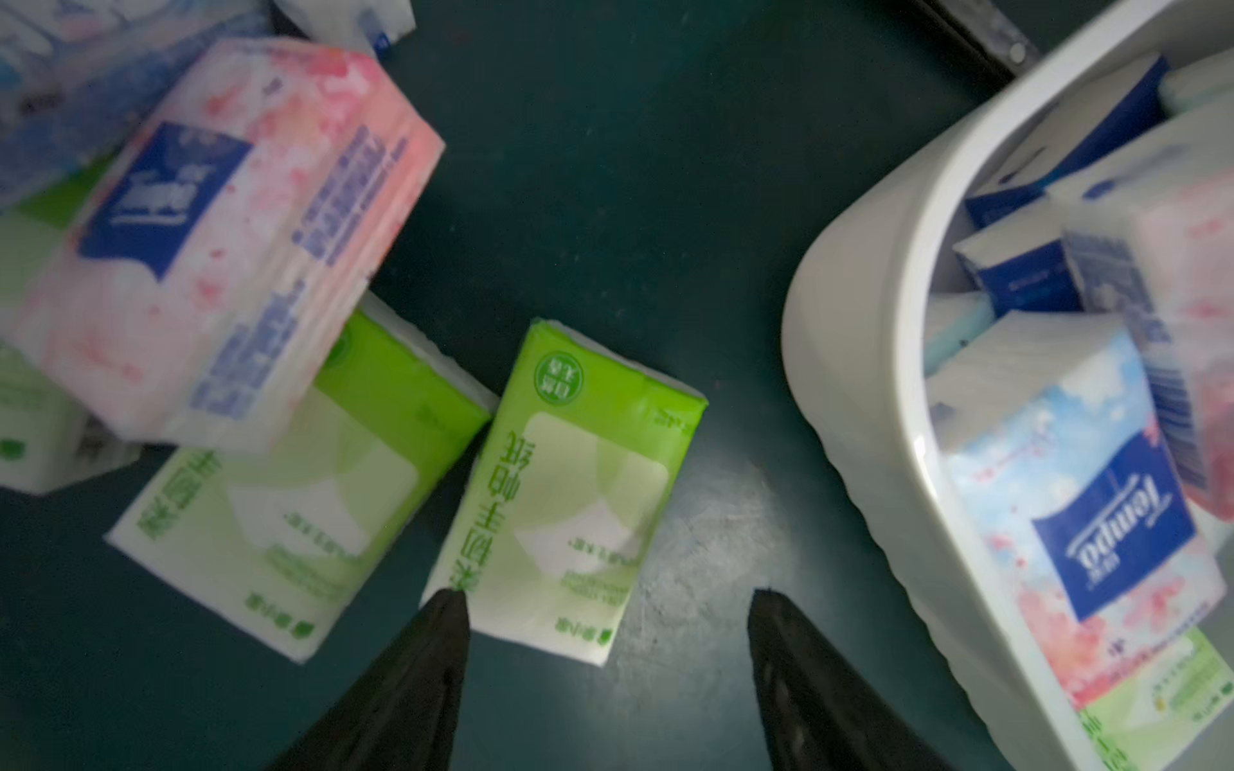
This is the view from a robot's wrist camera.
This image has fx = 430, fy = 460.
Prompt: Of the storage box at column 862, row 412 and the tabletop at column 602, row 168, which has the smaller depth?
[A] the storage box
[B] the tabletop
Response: [A]

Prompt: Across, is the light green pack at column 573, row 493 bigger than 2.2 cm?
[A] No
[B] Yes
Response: [B]

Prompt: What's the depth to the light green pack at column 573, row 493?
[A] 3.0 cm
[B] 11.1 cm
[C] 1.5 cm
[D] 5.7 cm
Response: [B]

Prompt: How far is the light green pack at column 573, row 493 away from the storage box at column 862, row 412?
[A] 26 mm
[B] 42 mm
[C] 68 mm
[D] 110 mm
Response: [C]

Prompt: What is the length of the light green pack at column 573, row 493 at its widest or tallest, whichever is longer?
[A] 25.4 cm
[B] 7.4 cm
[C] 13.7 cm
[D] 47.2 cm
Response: [B]

